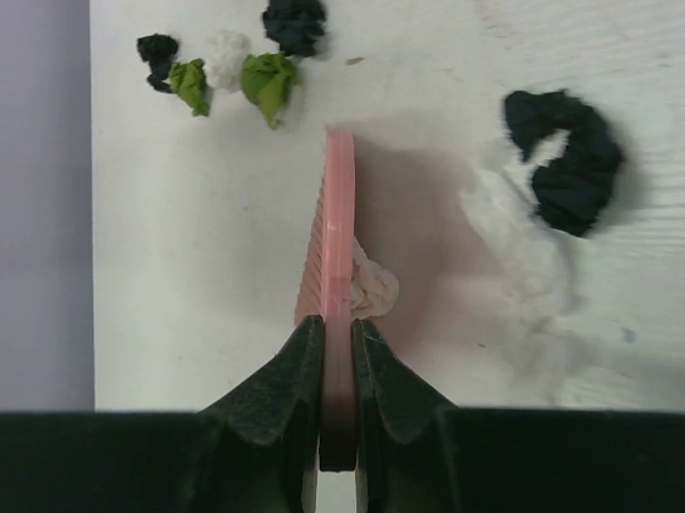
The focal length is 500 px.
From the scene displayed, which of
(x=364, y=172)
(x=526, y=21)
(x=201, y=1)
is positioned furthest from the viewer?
(x=201, y=1)

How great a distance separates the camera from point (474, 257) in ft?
0.69

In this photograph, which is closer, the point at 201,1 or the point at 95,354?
the point at 201,1

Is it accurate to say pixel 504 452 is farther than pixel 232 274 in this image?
No

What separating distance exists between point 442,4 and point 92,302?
20.99 inches

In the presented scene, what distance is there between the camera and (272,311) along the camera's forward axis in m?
0.31

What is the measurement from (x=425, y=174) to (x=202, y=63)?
214 mm

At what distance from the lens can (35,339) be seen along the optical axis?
1.808ft

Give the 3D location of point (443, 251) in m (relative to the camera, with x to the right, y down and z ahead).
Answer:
(0.045, -0.002, 0.222)

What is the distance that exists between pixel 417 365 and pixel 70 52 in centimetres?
55.3

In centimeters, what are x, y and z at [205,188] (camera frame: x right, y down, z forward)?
(-10.2, -5.0, 37.0)

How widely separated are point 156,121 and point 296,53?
195 millimetres

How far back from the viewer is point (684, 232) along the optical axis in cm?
15.7

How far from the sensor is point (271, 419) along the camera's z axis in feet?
0.24

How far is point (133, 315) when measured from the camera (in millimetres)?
468

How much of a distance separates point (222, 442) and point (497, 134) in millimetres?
194

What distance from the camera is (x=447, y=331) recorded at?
0.725 feet

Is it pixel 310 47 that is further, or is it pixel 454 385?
pixel 310 47

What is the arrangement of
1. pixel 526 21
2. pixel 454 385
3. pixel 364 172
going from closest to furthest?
pixel 526 21, pixel 454 385, pixel 364 172

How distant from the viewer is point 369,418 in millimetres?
79

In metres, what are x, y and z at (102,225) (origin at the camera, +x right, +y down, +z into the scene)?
(-0.252, -0.033, 0.520)

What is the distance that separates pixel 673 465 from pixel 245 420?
2.21 inches

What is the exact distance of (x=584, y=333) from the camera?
7.04 inches
